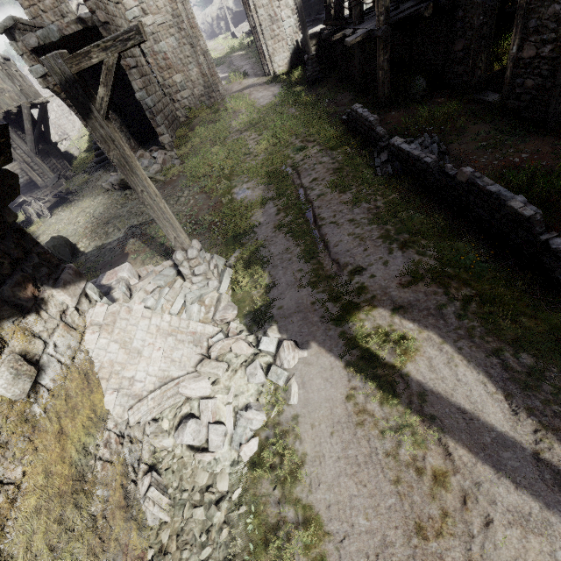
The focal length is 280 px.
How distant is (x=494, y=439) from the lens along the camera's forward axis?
3.29 m

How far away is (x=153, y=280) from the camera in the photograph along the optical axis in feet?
21.8

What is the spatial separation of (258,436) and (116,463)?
198 centimetres

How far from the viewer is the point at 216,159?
12484 millimetres

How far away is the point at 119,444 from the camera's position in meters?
4.09

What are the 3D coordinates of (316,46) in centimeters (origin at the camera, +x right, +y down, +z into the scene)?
(212, -1359, 1631)

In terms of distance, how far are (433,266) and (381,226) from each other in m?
1.55

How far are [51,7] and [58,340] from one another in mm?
21007

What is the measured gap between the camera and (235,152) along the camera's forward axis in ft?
39.5

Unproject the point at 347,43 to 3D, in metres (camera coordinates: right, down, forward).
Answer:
(2.32, -8.21, 9.71)

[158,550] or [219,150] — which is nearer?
[158,550]

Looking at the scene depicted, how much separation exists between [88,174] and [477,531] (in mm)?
25456

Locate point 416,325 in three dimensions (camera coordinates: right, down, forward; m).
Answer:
(2.20, 0.73, 4.52)

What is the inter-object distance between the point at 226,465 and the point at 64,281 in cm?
373

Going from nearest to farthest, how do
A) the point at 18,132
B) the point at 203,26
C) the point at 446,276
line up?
the point at 446,276
the point at 18,132
the point at 203,26

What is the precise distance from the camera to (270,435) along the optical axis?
4191 mm

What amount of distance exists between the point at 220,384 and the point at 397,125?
963 centimetres

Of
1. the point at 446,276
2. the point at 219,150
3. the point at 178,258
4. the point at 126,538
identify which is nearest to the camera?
the point at 126,538

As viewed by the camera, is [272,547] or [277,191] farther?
[277,191]

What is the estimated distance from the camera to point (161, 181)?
13078 mm

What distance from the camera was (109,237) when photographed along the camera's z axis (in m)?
11.0

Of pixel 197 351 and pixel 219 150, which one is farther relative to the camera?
pixel 219 150

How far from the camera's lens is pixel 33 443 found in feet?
9.90
